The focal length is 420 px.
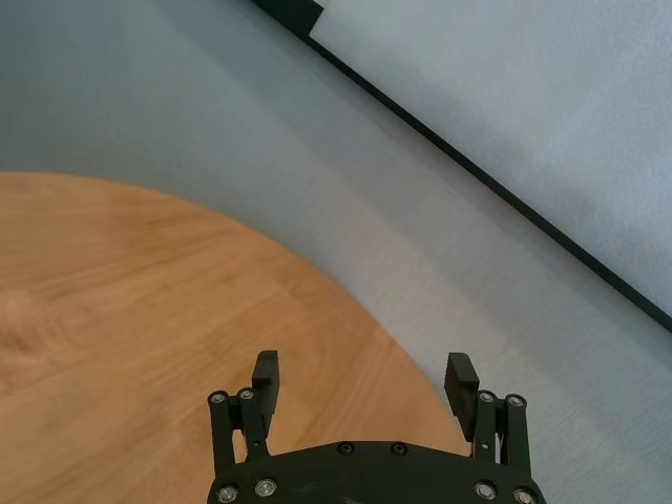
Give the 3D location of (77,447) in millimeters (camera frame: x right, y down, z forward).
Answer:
(-152, 113, 240)

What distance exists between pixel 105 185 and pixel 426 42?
43.0 centimetres

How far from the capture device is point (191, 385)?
322 millimetres

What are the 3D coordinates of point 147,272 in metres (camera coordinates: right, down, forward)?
(-0.180, 0.017, 0.394)

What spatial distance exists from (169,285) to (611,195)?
0.462 metres

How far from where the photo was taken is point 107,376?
0.940 ft

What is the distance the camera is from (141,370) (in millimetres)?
307

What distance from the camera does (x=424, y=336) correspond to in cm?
56.8

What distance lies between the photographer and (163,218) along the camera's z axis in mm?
478

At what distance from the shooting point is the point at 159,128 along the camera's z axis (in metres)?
0.845

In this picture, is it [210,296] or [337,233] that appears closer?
[210,296]

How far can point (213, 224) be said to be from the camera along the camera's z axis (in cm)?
53.8

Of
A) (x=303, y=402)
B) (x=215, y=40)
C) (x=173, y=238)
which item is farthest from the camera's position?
(x=215, y=40)

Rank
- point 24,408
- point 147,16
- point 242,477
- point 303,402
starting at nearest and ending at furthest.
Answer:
point 242,477 < point 24,408 < point 303,402 < point 147,16

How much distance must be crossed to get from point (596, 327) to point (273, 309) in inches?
14.34

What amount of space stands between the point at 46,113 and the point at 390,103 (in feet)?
3.338

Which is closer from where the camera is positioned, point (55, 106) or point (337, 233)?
point (337, 233)

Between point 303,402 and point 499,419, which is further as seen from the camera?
point 303,402

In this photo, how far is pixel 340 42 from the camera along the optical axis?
23.51 inches

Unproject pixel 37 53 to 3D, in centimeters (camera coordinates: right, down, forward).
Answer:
(-80.7, -54.4, 110.9)

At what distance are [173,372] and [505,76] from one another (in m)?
0.472

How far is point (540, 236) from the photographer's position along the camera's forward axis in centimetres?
48.7

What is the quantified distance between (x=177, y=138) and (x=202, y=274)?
48.2 cm
